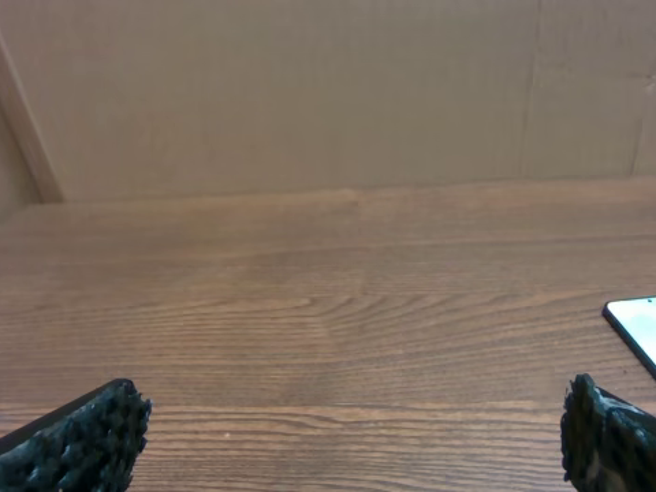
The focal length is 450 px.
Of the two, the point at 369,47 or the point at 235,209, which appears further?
the point at 235,209

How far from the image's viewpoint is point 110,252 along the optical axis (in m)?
0.544

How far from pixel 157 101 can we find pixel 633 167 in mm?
639

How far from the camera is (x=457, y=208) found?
0.536 metres

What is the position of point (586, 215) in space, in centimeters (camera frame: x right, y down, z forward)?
(29.6, -3.5, 48.5)

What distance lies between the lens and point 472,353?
1.073 feet

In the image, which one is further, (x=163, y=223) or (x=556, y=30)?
(x=163, y=223)

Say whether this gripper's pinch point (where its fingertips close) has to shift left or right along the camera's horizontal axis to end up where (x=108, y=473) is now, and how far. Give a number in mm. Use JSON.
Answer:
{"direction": "left", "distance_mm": 48}

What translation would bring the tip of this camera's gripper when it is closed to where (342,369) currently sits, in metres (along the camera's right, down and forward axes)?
(0.005, 0.058, 0.236)

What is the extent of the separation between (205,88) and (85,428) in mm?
567

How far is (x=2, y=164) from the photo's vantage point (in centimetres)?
67.1

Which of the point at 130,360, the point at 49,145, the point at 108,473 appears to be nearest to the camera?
the point at 108,473

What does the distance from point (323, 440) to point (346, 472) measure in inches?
1.05

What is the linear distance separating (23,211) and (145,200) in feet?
0.613

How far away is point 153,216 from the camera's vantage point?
2.044ft

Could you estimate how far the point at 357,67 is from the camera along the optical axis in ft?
1.783

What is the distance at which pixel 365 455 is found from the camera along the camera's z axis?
0.267m

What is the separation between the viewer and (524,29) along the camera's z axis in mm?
498

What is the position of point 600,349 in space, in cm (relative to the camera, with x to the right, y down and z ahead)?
(20.1, 7.6, 31.2)

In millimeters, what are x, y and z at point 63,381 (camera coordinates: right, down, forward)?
(-206, 106, 359)

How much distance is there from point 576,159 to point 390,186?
250mm

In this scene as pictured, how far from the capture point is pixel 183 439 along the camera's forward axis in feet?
0.973

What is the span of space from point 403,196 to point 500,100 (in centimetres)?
16.9

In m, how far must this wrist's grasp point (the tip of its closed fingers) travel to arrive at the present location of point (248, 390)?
0.250

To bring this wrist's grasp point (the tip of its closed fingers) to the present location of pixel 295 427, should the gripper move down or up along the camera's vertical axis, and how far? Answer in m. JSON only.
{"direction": "down", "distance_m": 0.085}

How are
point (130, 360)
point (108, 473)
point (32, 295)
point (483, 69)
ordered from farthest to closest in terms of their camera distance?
point (483, 69), point (32, 295), point (130, 360), point (108, 473)

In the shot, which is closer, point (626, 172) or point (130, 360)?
point (130, 360)
